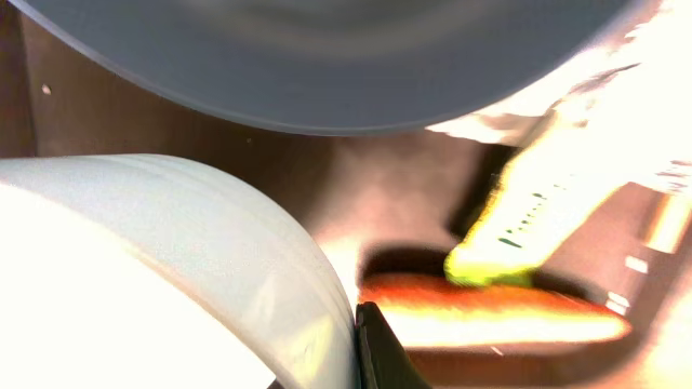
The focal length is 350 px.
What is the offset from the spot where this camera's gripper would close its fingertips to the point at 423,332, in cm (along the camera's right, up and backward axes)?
(3.2, -2.3, -5.1)

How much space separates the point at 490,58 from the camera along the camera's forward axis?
0.11 m

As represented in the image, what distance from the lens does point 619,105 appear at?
0.12 meters

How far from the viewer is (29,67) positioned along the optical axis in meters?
0.12

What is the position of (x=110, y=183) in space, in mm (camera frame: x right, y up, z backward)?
(-42, 2, -62)

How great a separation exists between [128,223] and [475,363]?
0.19m

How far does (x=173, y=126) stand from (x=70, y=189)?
0.08 m

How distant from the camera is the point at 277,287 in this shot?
67 mm

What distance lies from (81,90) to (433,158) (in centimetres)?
13.6

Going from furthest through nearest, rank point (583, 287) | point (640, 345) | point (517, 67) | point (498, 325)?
point (640, 345), point (583, 287), point (498, 325), point (517, 67)

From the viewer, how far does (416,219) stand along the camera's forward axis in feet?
0.52

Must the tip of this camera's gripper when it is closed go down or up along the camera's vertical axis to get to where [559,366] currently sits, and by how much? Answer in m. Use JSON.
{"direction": "down", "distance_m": 0.062}

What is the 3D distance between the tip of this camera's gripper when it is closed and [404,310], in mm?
56

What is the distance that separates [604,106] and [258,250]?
12.2 centimetres

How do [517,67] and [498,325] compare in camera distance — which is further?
[498,325]

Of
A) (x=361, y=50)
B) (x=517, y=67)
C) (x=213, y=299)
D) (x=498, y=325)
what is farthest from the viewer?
(x=498, y=325)

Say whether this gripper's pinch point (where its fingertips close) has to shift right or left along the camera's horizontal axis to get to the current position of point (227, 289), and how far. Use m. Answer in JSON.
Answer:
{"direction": "left", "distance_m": 0.019}

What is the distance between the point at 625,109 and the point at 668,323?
158 mm

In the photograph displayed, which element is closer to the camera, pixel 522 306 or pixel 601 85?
pixel 601 85

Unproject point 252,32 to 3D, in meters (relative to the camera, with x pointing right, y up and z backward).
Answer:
(-0.034, 0.058, -0.124)

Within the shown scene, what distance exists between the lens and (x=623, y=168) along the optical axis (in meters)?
0.13

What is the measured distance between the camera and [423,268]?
16.6cm

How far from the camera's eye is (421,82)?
114mm

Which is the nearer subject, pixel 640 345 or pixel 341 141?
pixel 341 141

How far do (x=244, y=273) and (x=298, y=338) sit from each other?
0.59 inches

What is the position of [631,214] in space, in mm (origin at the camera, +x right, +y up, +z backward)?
(138, -9, -169)

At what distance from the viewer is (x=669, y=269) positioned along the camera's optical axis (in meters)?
0.18
